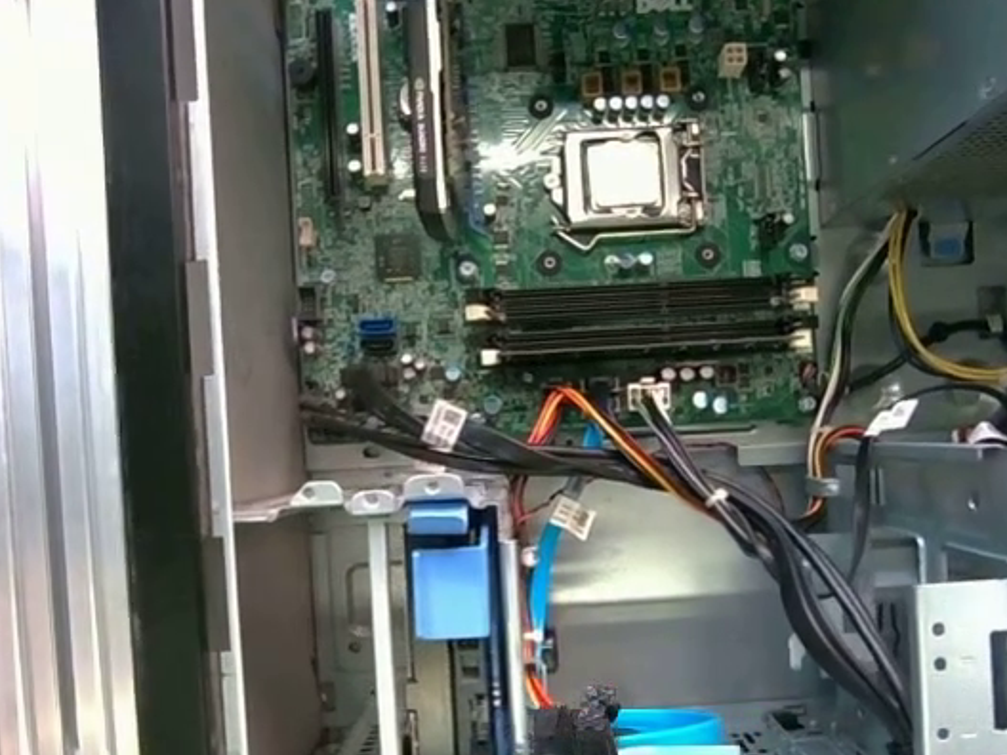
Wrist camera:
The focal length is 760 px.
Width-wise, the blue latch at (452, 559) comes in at 0.024 m.
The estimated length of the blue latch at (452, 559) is 0.040 m.
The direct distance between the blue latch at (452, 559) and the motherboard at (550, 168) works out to 0.217 m.
